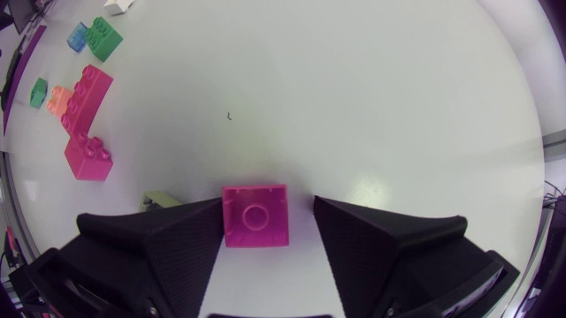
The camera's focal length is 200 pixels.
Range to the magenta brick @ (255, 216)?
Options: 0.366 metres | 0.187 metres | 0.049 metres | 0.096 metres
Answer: 0.096 metres
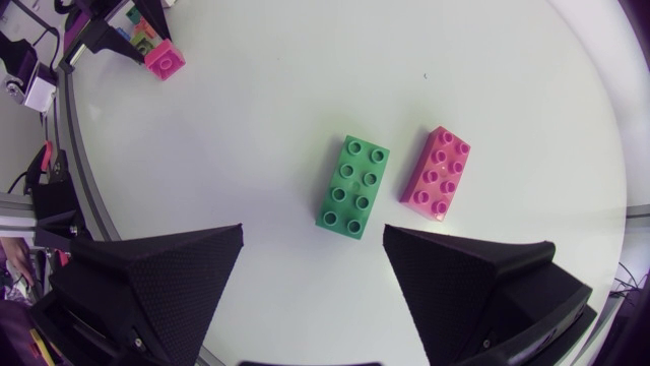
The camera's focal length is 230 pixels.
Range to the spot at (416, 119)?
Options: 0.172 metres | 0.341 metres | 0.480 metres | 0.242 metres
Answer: 0.172 metres
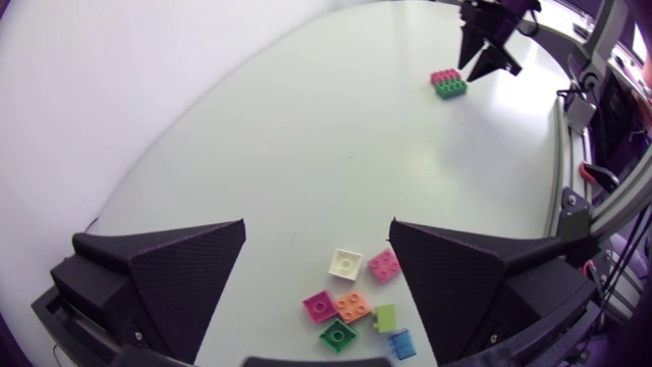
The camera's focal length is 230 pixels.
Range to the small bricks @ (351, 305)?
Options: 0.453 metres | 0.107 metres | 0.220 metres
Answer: 0.220 metres
